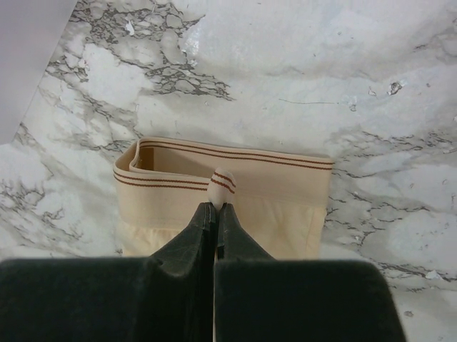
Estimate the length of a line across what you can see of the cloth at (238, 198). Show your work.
Physical size ≈ 14.4 cm
Edges: (118, 196), (326, 200)
Size in pixels = sqrt((326 - 118)^2 + (200 - 196)^2) = 208 px
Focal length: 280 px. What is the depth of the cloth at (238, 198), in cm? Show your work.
Depth = focal length * physical size / size in pixels = 280 * 14.4 / 208 = 19.4 cm
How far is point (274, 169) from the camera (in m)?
0.20
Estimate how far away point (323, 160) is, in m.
0.19
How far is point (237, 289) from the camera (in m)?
0.03
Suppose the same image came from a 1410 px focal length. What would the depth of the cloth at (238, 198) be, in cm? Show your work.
Depth = focal length * physical size / size in pixels = 1410 * 14.4 / 208 = 97.6 cm
